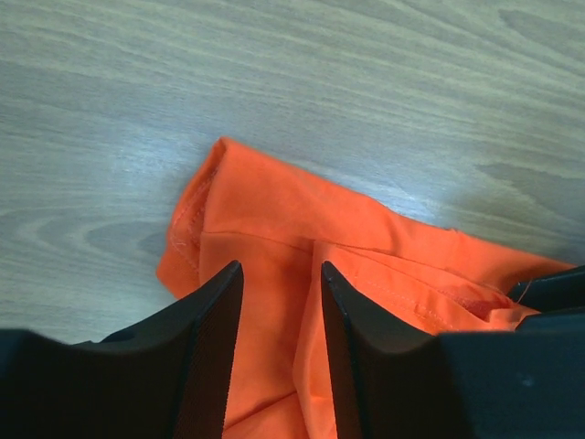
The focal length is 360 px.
How close are the fingertips to the orange cloth seen at (x=252, y=209), distance-wise (cm)?
4.1 cm
